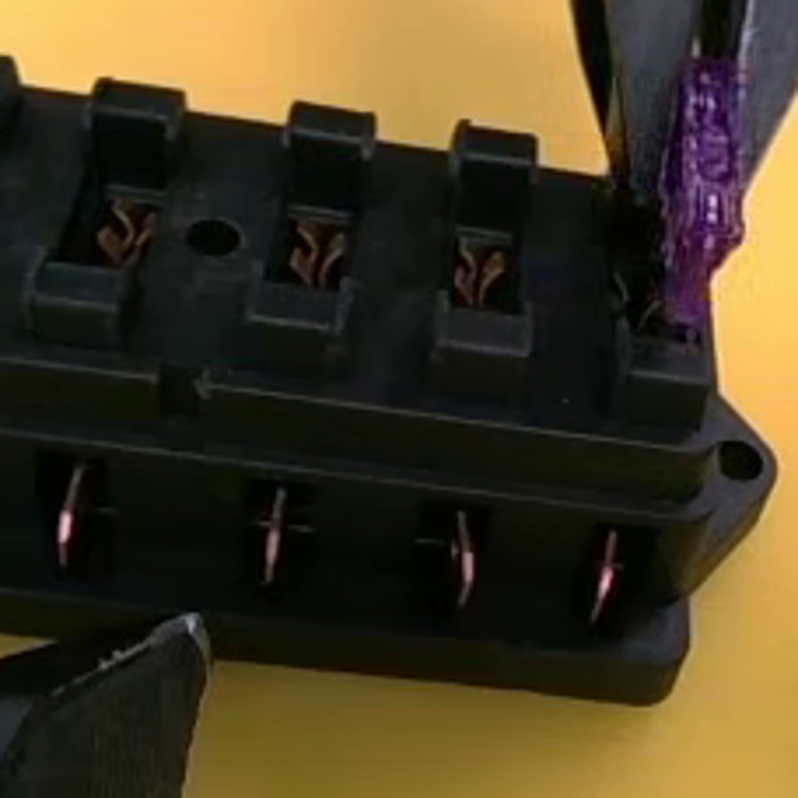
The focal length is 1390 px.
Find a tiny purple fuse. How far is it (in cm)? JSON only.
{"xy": [701, 176], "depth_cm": 10.8}
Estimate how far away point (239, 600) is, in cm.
11.9
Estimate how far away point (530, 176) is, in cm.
12.1
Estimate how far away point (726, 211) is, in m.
0.11
